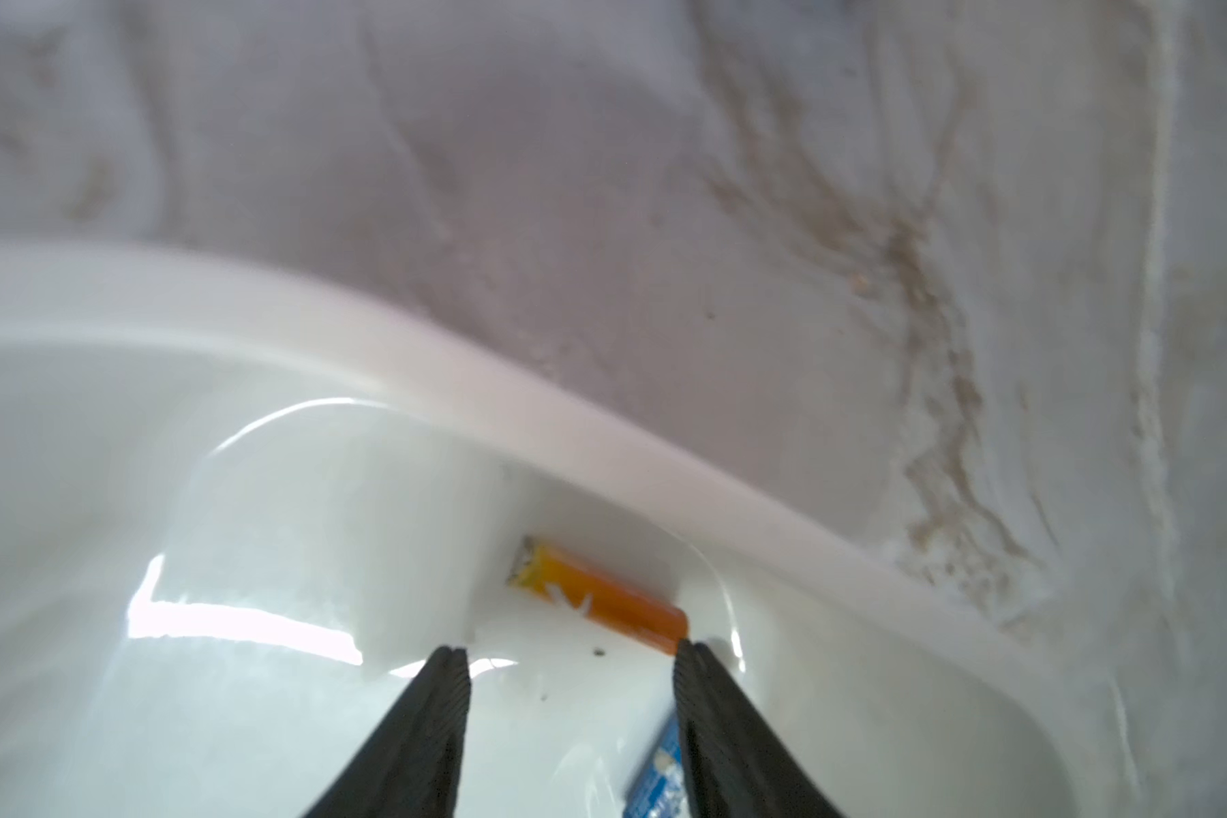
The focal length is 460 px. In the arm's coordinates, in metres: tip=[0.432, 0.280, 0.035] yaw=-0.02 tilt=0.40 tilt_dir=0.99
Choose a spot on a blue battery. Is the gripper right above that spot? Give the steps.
Blue battery: pixel (654, 772)
Going straight down, the gripper lands at: (564, 630)
Error right in the image ≈ 0.024 m
Error up in the image ≈ -0.039 m
Image right, in the arm's axes = (cos(yaw), sin(yaw)) = (cos(-0.02), sin(-0.02)) = (1.000, -0.020)
Image up, in the arm's axes = (-sin(yaw), cos(yaw)) = (0.020, 1.000)
Move = error right × image right + error up × image up = 0.024 × (1.000, -0.020) + (-0.039) × (0.020, 1.000) = (0.023, -0.039) m
Target = tip + move = (0.432, 0.280) + (0.023, -0.039) = (0.455, 0.241) m
Distance to move = √(0.023² + (-0.039)²) = 0.045 m
Lined up (within 0.02 m)? 0.045 ≥ 0.02, so no
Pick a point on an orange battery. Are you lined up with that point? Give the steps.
Orange battery: pixel (599, 600)
Going straight down, the gripper lands at: (564, 630)
Error right in the image ≈ 0.007 m
Error up in the image ≈ 0.009 m
Image right, in the arm's axes = (cos(yaw), sin(yaw)) = (cos(-0.02), sin(-0.02)) = (1.000, -0.020)
Image up, in the arm's axes = (-sin(yaw), cos(yaw)) = (0.020, 1.000)
Move = error right × image right + error up × image up = 0.007 × (1.000, -0.020) + 0.009 × (0.020, 1.000) = (0.007, 0.009) m
Target = tip + move = (0.432, 0.280) + (0.007, 0.009) = (0.439, 0.289) m
Distance to move = √(0.007² + 0.009²) = 0.011 m
Lined up (within 0.02 m)? 0.011 < 0.02, so yes
